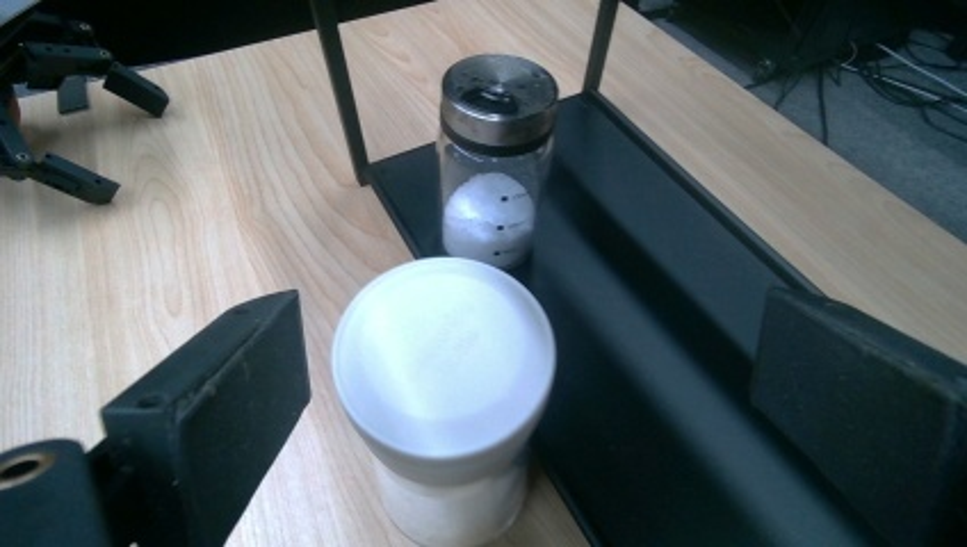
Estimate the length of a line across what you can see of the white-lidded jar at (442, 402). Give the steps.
Physical size ≈ 5.1 cm
Opposite edges: (340, 402), (546, 402)
Size in the image = 546 − 340 = 206 px
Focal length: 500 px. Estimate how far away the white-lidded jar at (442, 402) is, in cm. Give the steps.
Depth = focal length × physical size / size in the image = 500 × 5.1 / 206 = 12.4 cm
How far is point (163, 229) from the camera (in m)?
0.331
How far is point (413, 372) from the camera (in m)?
0.126
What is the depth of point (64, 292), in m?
0.299
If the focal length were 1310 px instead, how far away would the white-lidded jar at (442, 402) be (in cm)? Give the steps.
Depth = focal length × physical size / size in the image = 1310 × 5.1 / 206 = 32.4 cm
